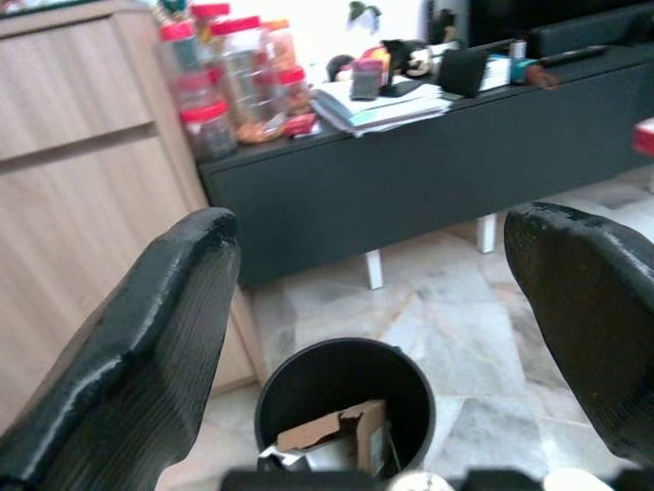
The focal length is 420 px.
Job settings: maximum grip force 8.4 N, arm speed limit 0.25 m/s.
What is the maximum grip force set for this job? The maximum grip force is 8.4 N.
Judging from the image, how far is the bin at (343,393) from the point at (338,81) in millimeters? About 807 mm.
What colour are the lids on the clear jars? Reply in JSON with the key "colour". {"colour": "red"}
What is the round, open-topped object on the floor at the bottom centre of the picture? A black waste bin
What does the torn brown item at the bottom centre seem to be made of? Cardboard
